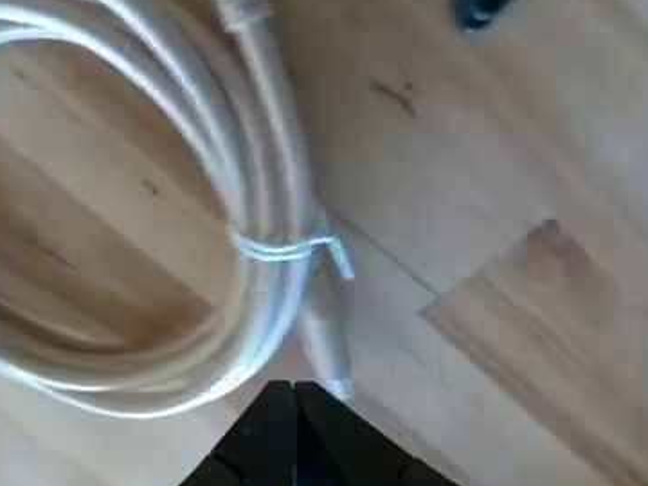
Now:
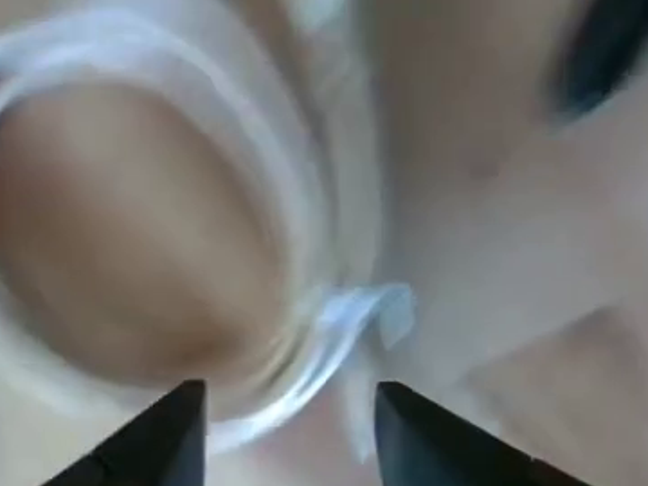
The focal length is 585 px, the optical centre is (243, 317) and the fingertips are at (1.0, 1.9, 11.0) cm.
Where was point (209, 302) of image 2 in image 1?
[158, 275]
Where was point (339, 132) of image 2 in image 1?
[260, 69]
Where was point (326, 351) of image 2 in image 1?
[277, 303]
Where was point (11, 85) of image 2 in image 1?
out of view
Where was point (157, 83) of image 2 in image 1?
[79, 37]
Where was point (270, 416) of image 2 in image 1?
[230, 381]
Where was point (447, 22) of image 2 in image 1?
out of view
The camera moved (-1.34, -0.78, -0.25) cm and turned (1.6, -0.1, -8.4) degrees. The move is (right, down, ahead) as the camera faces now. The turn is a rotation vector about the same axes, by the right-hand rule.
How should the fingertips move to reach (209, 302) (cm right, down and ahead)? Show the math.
In image 1: (158, 275)
Lens distortion: small
Corrected for the turn = (158, 275) rotated by (-1.6, 0.1, 8.4) degrees = (165, 279)
Disparity in x = 165 - 209 = -44 px
Pixels from centre = 165 - 243 = -78 px
Depth = (focal length * move right - pixels from centre * move ahead) / disparity = (585 * (-1.34) - (-78) * (-0.25)) / (-44) = (-783.9 - 19.5) / (-44) = -803.4 / (-44) = 18.3 cm
Right of the camera = (x - centre x) * depth / focal length = (209 - 243) * 18.3 / 585 = -1.1 cm
Down from the camera = (y - centre y) * depth / focal length = (302 - 317) * 18.3 / 585 = -0.5 cm
From the fingertips = (right, down, depth) - fingertips = (-1.1, -0.5, 18.3) - (1.0, 1.9, 11.0) = (-2.1, -2.4, 7.3) cm
Would the fingertips close on that exact spot? no
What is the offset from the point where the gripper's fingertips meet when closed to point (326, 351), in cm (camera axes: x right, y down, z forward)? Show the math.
In image 1: (277, 303)
Lens distortion: small
Corrected for the turn = (277, 303) rotated by (-1.6, 0.1, 8.4) degrees = (279, 324)
Disparity in x = 279 - 326 = -47 px
Pixels from centre = 279 - 243 = 36 px
Depth = (focal length * move right - pixels from centre * move ahead) / disparity = (585 * (-1.34) - 36 * (-0.25)) / (-47) = (-783.9 - (-9)) / (-47) = -774.9 / (-47) = 16.5 cm
Right of the camera = (x - centre x) * depth / focal length = (326 - 243) * 16.5 / 585 = 2.3 cm
Down from the camera = (y - centre y) * depth / focal length = (351 - 317) * 16.5 / 585 = 1.0 cm
From the fingertips = (right, down, depth) - fingertips = (2.3, 1.0, 16.5) - (1.0, 1.9, 11.0) = (1.3, -0.9, 5.5) cm
Would the fingertips close on that exact spot? no
